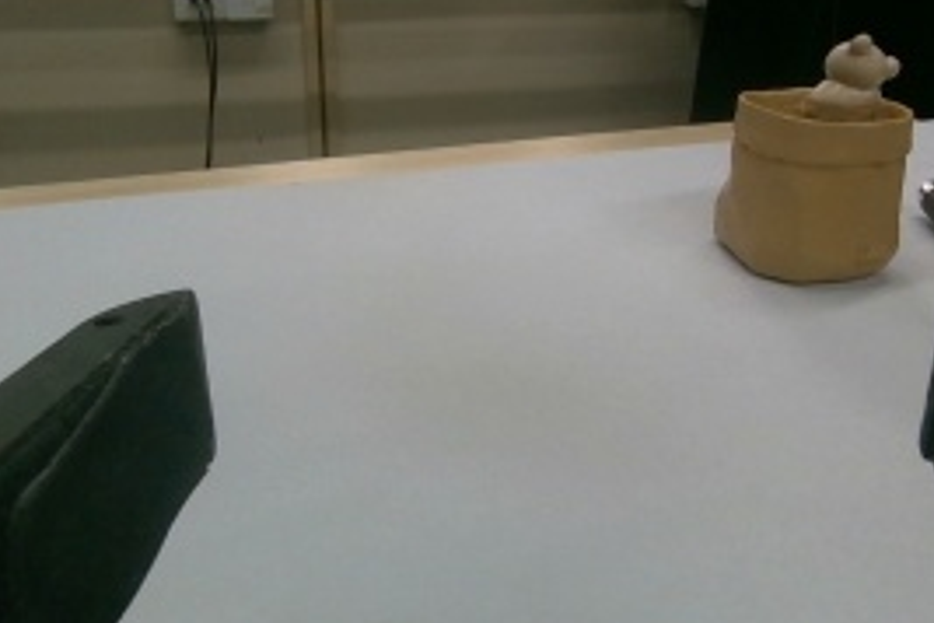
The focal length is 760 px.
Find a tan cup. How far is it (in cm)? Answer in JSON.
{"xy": [813, 190], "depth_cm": 32.9}
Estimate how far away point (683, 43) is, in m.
1.739
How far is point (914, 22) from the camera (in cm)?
117.0
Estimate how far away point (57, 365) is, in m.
0.072
